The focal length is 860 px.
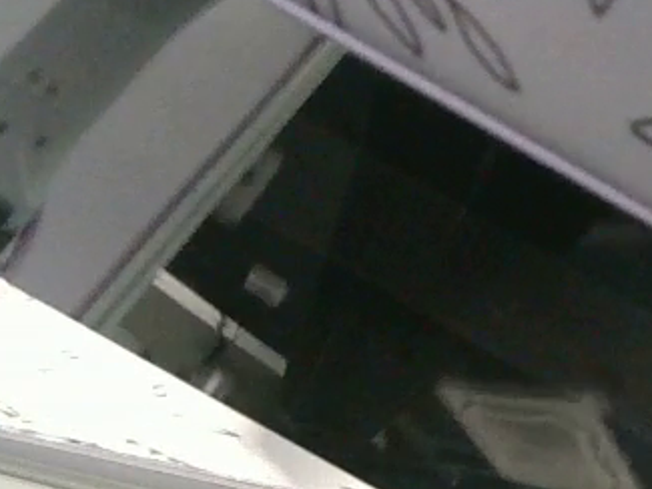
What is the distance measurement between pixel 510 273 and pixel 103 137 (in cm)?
3.1

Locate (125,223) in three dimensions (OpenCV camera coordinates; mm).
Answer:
(-15, -2, 74)

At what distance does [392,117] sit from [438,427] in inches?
1.29

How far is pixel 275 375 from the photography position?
80 mm

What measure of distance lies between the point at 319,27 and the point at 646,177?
0.02 meters

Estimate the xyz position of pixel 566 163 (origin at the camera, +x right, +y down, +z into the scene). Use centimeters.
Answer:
(1.2, -0.4, 4.4)

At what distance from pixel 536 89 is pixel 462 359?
0.085 ft

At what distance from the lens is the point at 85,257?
0.08 meters

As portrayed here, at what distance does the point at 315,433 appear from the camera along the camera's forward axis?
0.279 ft

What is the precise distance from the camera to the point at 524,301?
2.10 inches

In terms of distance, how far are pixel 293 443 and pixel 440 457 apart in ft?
0.06

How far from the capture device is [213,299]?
76mm

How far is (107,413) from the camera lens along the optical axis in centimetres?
11.5

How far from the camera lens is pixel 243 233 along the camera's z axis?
65mm

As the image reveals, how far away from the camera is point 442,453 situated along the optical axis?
0.07 meters

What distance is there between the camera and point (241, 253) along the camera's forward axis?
0.222 feet

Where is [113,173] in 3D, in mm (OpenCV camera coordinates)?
(-15, -5, 69)

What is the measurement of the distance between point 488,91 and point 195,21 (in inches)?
0.71
